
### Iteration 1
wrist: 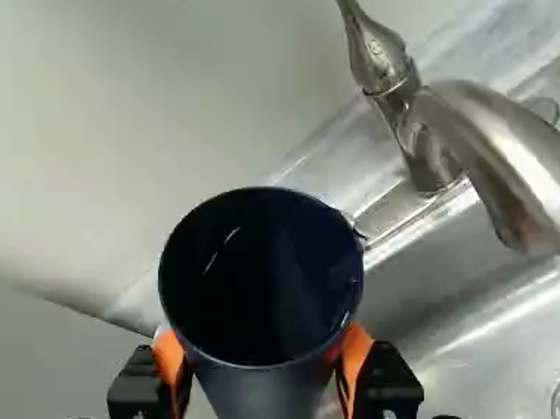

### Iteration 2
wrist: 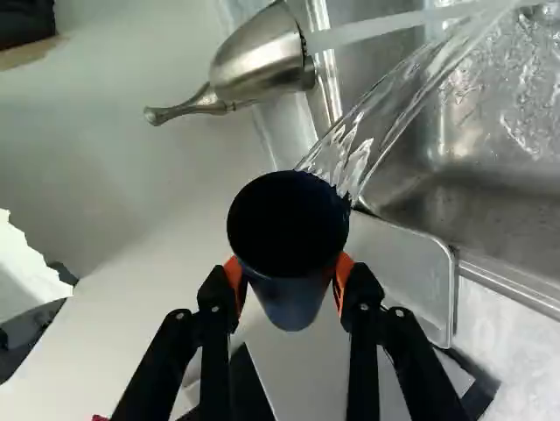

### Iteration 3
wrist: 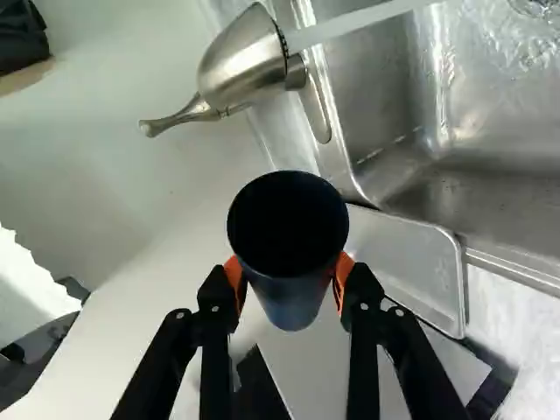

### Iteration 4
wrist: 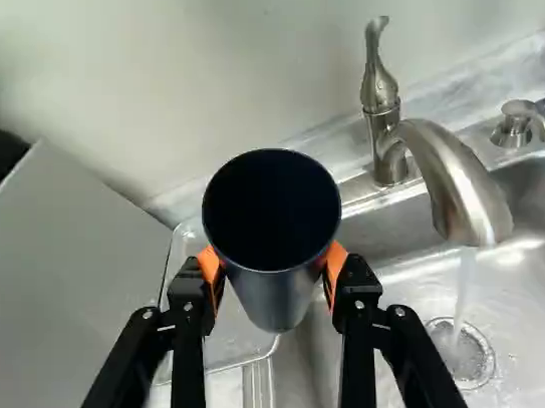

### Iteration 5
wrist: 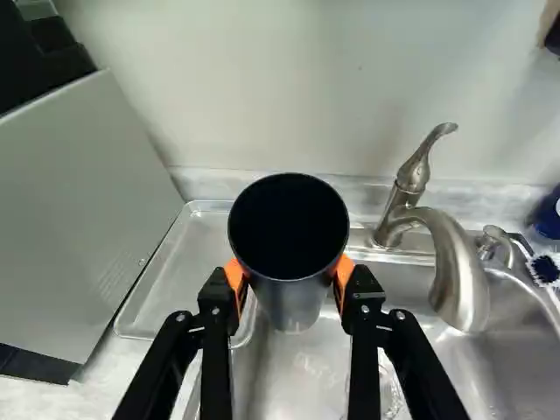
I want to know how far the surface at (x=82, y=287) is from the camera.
approximately 0.295 m

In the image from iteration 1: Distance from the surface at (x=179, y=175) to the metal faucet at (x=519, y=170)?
approximately 0.379 m

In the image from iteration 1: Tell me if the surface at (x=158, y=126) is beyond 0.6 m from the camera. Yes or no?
no

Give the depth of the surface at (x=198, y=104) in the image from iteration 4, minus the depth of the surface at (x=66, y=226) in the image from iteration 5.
0.145 m

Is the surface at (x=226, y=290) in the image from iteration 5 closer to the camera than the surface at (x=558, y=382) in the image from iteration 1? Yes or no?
yes

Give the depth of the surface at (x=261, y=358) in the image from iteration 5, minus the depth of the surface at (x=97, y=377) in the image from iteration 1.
-0.092 m

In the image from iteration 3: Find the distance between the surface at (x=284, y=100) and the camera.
approximately 0.432 m

